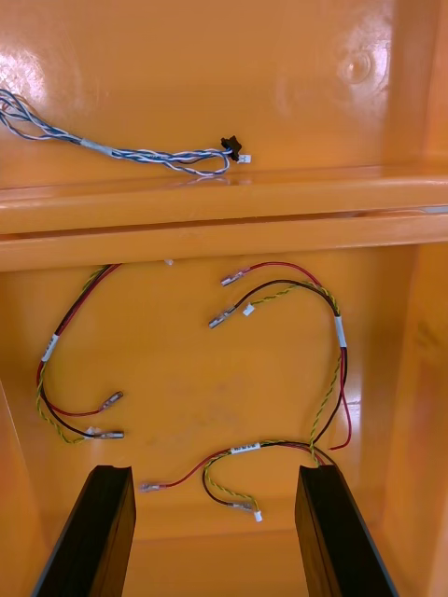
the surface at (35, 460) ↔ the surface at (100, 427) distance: 0.063 m
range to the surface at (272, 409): 0.286 m
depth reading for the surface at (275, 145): 0.223 m
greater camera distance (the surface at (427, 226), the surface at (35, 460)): The surface at (35, 460)
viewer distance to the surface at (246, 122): 0.218 m
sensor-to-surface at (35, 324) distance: 0.254 m
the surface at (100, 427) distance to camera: 0.284 m
